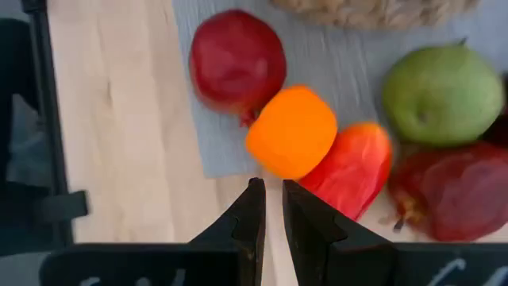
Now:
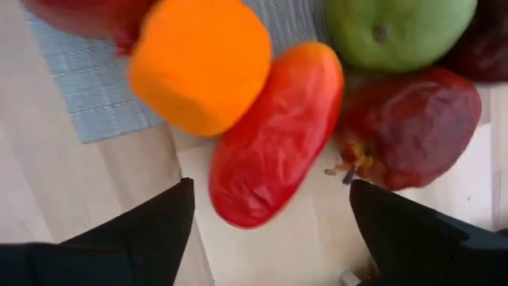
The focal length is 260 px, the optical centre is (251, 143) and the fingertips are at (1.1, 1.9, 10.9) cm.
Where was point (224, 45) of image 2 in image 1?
[307, 125]
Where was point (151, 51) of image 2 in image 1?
[261, 127]
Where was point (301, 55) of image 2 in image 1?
[357, 131]
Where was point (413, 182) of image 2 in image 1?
[457, 237]
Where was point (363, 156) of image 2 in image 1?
[411, 209]
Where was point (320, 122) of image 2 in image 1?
[371, 179]
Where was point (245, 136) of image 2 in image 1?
[315, 181]
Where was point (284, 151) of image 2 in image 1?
[343, 196]
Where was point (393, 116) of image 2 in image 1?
[434, 180]
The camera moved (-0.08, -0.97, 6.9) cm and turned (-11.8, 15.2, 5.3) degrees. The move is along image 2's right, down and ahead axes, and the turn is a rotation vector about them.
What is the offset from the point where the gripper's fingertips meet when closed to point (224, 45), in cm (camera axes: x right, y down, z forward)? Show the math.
Match in image 1: (307, 125)
Lens distortion: small
Corrected for the turn = (307, 125) rotated by (11.8, -15.2, -5.3) degrees = (233, 68)
Shift in y = 68 - 45 = 23 px
Pixels from centre = 68 - 143 = -75 px
Depth = (focal length * move down - pixels from centre * move ahead) / shift = (260 * (-0.97) - (-75) * 6.9) / 23 = (-252.2 - (-517.5)) / 23 = 265.3 / 23 = 11.5 cm
Right of the camera = (x - centre x) * depth / focal length = (224 - 251) * 11.5 / 260 = -1.2 cm
Down from the camera = (y - centre y) * depth / focal length = (45 - 143) * 11.5 / 260 = -4.3 cm
From the fingertips = (right, down, depth) - fingertips = (-1.2, -4.3, 11.5) - (1.1, 1.9, 10.9) = (-2.3, -6.2, 0.6) cm
Between the fingers? no
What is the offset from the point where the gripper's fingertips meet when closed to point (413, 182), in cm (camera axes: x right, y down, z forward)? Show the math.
Match in image 1: (457, 237)
Lens distortion: small
Corrected for the turn = (457, 237) rotated by (11.8, -15.2, -5.3) degrees = (361, 158)
Shift in x = 361 - 413 = -52 px
Pixels from centre = 361 - 251 = 110 px
Depth = (focal length * move right - pixels from centre * move ahead) / shift = (260 * (-0.08) - 110 * 6.9) / (-52) = (-20.8 - 759) / (-52) = -779.8 / (-52) = 15.0 cm
Right of the camera = (x - centre x) * depth / focal length = (413 - 251) * 15.0 / 260 = 9.3 cm
Down from the camera = (y - centre y) * depth / focal length = (182 - 143) * 15.0 / 260 = 2.2 cm
From the fingertips = (right, down, depth) - fingertips = (9.3, 2.2, 15.0) - (1.1, 1.9, 10.9) = (8.2, 0.3, 4.1) cm
Between the fingers? no
